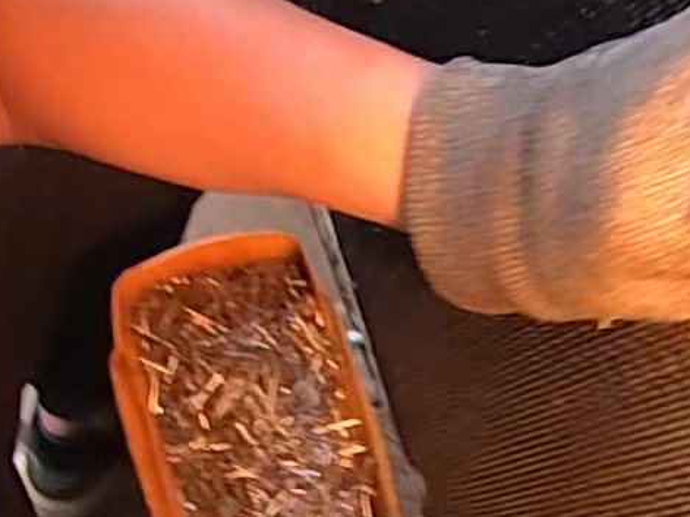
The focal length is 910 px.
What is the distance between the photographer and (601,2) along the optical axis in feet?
1.074

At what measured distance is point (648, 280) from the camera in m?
0.243

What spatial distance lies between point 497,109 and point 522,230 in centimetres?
4.1

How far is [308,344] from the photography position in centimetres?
50.9

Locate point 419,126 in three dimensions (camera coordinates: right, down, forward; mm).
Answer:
(25, -43, 303)

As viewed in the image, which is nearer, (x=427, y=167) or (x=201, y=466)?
(x=427, y=167)

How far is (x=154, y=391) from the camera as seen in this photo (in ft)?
1.655

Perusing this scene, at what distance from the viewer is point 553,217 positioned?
25.4cm

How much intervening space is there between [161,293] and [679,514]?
0.307 m

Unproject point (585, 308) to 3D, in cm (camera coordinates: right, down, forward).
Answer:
(7.3, 1.5, 27.4)

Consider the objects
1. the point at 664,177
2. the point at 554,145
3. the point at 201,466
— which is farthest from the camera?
the point at 201,466

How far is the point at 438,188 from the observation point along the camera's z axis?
29.5cm

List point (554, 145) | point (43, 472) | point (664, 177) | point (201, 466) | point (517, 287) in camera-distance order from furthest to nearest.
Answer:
point (43, 472) → point (201, 466) → point (517, 287) → point (554, 145) → point (664, 177)

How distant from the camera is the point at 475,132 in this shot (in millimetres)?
287

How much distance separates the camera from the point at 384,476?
1.629 feet

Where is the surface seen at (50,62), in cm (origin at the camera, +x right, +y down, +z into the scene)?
(-10.8, -7.2, 33.9)

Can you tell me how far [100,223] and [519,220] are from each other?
423mm

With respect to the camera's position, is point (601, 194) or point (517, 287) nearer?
point (601, 194)

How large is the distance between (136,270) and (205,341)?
55mm

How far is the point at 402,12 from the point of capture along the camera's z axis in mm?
394

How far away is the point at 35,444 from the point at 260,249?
389mm

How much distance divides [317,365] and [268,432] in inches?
1.84

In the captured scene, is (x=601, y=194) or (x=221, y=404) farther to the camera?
(x=221, y=404)
